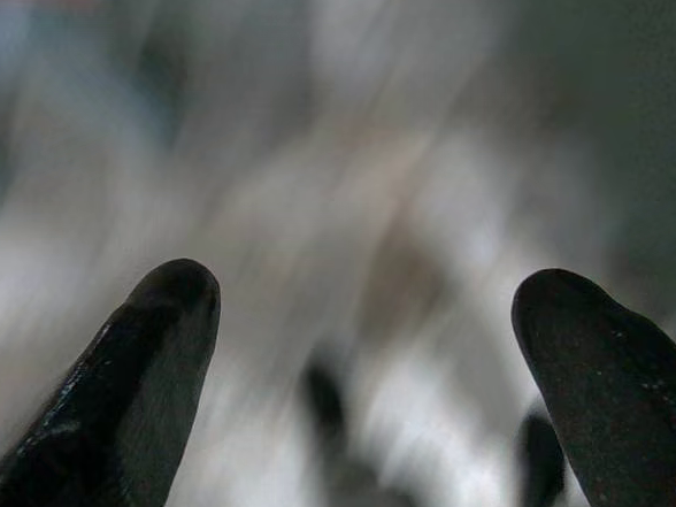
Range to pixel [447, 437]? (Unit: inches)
Roughly 26.3 inches.
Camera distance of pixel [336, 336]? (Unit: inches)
Its depth is about 26.6 inches.
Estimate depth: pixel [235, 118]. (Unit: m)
The depth is 0.777 meters.
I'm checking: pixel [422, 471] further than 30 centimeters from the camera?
yes
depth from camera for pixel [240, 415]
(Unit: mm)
662 millimeters from the camera.
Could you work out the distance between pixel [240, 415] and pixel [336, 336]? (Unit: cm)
It comes to 17.5 centimeters.
